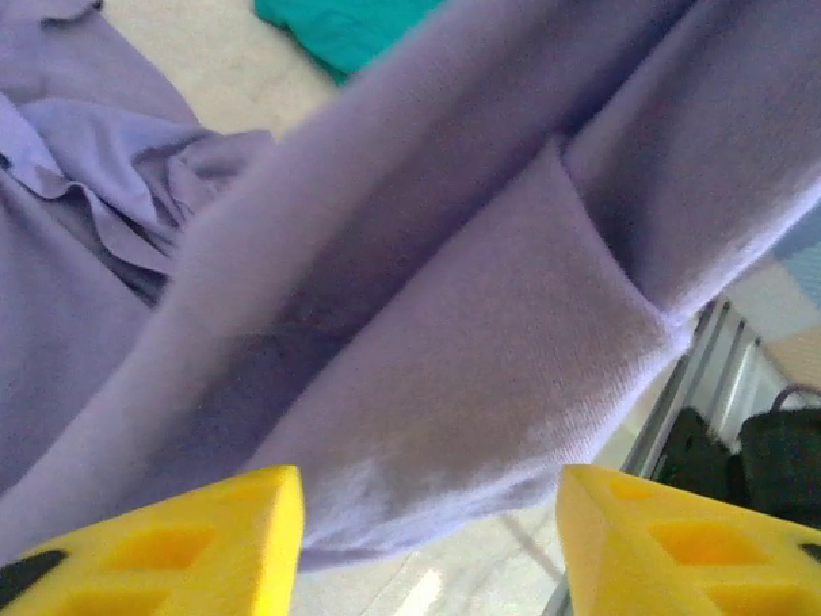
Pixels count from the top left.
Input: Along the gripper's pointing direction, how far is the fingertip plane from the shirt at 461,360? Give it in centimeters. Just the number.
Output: 2.2
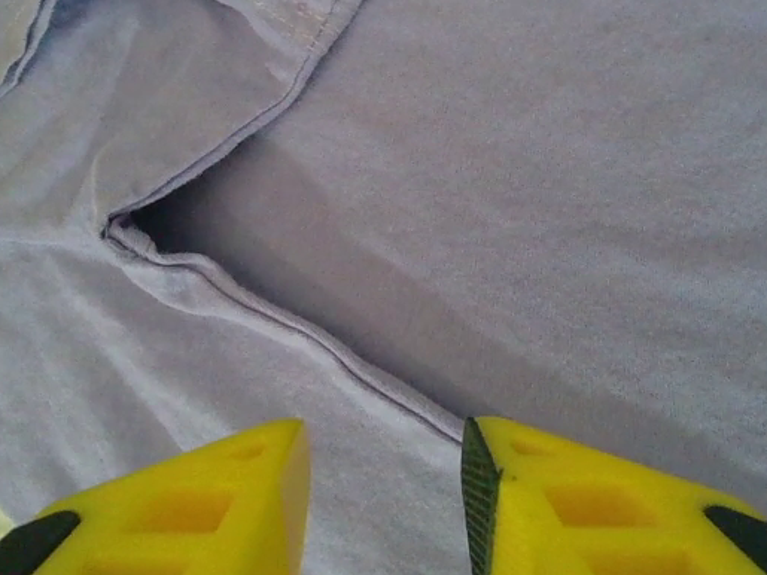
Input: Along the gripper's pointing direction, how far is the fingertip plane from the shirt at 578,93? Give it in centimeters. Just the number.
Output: 6.2
